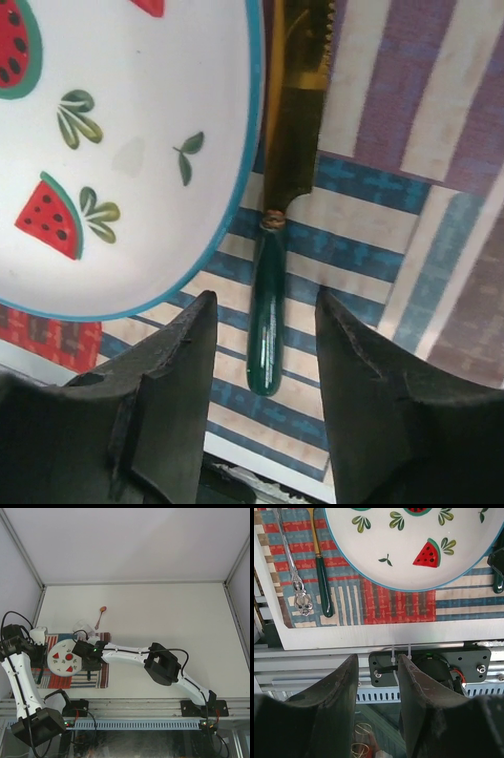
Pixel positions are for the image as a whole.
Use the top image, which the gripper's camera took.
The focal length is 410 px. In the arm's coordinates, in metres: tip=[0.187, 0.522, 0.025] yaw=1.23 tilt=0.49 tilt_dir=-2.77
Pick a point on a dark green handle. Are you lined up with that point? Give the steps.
Dark green handle: at (268, 316)
Spot straight below the gripper: (266, 296)
Gap right in the picture ≈ 0.001 m
Gap up in the picture ≈ -0.009 m
Picture right, in the arm's axes = (cos(yaw), sin(yaw)) = (cos(1.23), sin(1.23)) = (0.334, 0.942)
Picture up, in the arm's axes = (-sin(yaw), cos(yaw)) = (-0.942, 0.334)
Move = gap right × picture right + gap up × picture up = 0.001 × (0.334, 0.942) + (-0.009) × (-0.942, 0.334) = (0.009, -0.002) m
New position = tip + move = (0.187, 0.522) + (0.009, -0.002) = (0.196, 0.520) m
Length of the move = √(0.009² + (-0.002)²) = 0.009 m
Lined up (within 0.02 m)? 0.009 < 0.02, so yes
